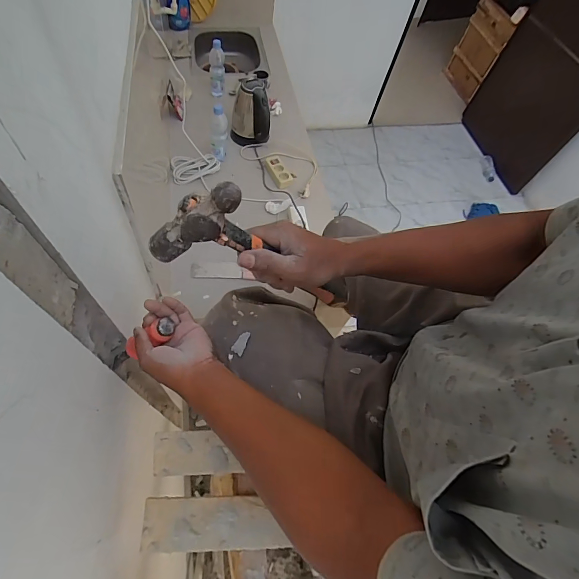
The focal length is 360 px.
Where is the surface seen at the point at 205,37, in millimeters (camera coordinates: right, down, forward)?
(-451, -1364, 1741)

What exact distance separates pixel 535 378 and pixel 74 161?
0.452 metres

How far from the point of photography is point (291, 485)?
344 mm

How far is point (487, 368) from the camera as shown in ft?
0.967

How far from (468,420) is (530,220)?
25.1cm

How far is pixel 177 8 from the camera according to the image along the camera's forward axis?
157.6 cm

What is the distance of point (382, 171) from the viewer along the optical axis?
99.74 inches

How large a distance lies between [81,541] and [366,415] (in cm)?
32.7

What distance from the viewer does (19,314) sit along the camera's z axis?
26.0 cm

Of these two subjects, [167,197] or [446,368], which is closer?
[446,368]

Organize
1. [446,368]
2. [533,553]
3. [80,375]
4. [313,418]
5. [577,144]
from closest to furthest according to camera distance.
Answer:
[533,553] < [446,368] < [80,375] < [313,418] < [577,144]

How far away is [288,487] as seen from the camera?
1.130 feet

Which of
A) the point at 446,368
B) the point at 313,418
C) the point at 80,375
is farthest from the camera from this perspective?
the point at 313,418

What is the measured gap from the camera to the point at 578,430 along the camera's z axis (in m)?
0.190

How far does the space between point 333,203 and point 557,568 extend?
91.33 inches

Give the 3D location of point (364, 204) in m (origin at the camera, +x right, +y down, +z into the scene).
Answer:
(0.483, -0.579, 2.393)

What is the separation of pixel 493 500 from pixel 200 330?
1.172 feet

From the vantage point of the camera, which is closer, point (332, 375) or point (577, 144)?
point (332, 375)

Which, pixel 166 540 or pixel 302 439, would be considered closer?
pixel 302 439

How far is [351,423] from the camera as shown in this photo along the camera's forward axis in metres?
0.442

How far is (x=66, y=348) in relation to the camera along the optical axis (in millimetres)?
341

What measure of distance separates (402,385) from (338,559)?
0.157 metres

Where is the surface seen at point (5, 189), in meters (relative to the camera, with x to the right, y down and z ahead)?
(-0.213, -0.075, 0.238)
